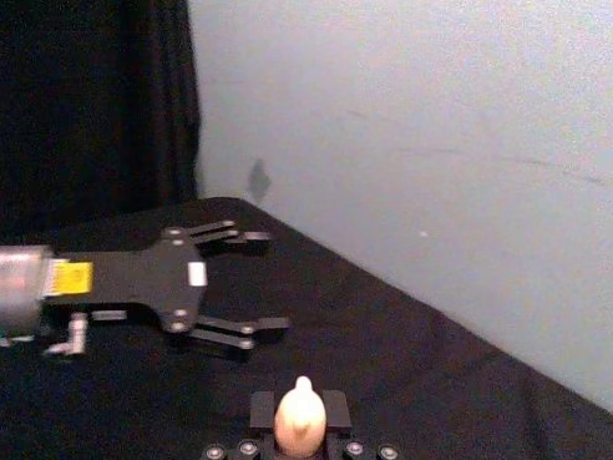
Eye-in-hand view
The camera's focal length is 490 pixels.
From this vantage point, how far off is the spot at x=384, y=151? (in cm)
54.8 centimetres

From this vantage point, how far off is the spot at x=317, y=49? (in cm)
59.8 centimetres

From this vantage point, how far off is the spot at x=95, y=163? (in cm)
86.0 centimetres

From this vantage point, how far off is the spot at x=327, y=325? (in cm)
49.6 centimetres

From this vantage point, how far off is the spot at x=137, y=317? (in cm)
29.7 centimetres

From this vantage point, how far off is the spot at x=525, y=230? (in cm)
43.4 centimetres

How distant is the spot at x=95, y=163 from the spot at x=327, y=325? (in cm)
58.1 centimetres

